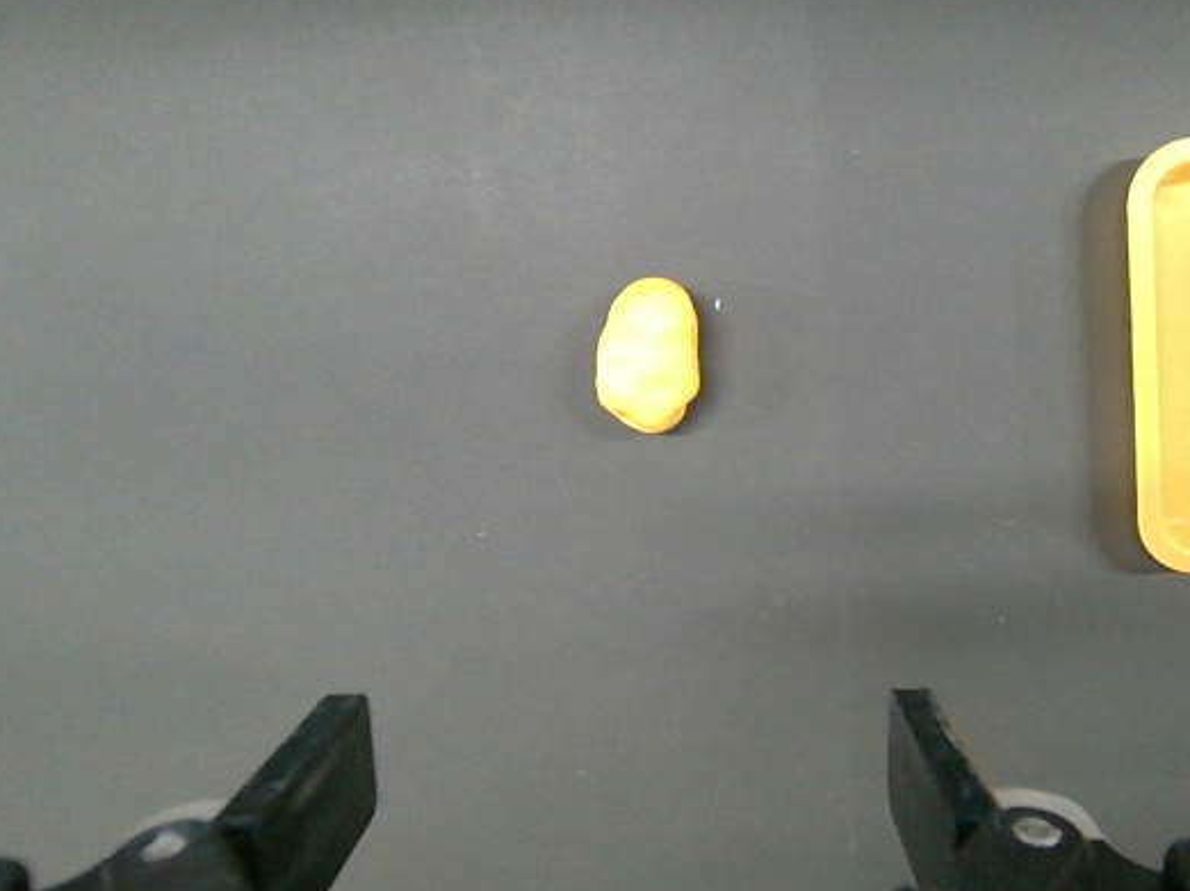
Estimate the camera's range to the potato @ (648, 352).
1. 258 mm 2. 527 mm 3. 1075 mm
2.
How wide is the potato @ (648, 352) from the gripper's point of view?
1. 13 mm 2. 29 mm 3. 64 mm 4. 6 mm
3.
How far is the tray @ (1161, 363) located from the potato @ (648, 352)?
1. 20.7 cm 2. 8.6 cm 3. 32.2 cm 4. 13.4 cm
3.
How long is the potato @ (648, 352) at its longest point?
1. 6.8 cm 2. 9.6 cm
2.
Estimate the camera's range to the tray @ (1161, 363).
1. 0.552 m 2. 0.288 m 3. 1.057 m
1.
